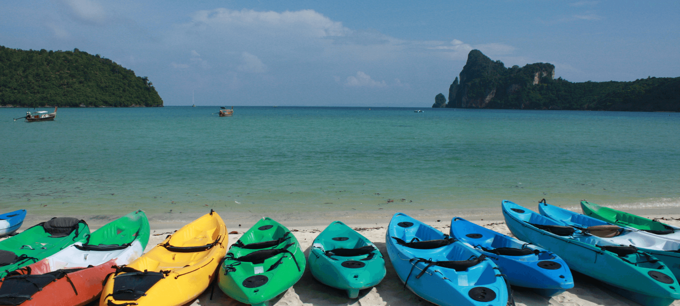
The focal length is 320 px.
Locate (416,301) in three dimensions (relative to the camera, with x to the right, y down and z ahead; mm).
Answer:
(1007, 1966, 4246)

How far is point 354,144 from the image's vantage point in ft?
75.4

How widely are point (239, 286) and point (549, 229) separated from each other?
4.93 m

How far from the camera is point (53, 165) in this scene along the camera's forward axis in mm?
13875

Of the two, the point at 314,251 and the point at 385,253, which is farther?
the point at 385,253

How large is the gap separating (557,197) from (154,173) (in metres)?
14.4

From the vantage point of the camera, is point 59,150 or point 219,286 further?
point 59,150

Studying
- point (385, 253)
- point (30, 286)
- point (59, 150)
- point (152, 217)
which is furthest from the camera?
point (59, 150)

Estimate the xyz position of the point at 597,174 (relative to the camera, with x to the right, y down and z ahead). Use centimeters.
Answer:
(1035, 88, 1291)

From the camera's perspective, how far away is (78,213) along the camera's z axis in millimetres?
8180

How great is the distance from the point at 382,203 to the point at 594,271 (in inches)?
214

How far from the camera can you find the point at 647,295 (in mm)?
4004

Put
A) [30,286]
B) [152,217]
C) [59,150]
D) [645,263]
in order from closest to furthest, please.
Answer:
[30,286], [645,263], [152,217], [59,150]

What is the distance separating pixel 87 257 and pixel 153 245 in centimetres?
131

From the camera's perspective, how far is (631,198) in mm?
9742

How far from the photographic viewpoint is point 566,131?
33.0 m

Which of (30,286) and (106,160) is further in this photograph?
(106,160)

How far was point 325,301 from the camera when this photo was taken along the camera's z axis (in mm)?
4250

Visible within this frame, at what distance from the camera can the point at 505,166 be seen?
1475 centimetres

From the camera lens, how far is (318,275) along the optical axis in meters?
4.45

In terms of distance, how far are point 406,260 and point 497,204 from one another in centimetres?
618

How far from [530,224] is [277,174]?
915 cm

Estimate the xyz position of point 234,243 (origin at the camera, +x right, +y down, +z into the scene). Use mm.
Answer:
(-1683, 1451, 5121)
